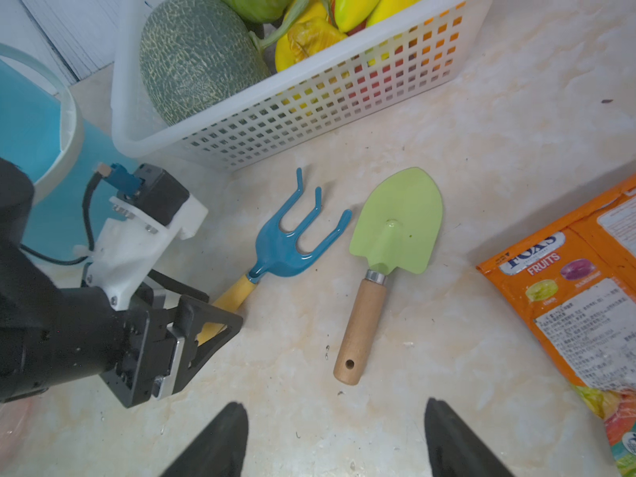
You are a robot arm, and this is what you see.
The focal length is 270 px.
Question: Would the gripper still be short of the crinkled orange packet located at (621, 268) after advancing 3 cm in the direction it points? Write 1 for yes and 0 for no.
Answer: 1

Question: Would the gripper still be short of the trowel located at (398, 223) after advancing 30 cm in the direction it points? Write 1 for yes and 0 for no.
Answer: 0

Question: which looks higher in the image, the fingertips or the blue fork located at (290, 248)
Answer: the blue fork located at (290, 248)

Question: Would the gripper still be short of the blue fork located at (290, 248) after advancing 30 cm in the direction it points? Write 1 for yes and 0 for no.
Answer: 0

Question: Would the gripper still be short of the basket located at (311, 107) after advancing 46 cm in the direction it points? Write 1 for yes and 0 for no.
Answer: 0

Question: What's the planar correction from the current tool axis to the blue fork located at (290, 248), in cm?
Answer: 4.8 cm left, 2.8 cm down

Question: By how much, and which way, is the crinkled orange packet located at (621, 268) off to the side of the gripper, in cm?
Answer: 17.4 cm right

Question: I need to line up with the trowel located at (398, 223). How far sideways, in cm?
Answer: 5.2 cm right

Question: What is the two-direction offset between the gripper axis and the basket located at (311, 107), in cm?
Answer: 2.4 cm left, 8.9 cm up

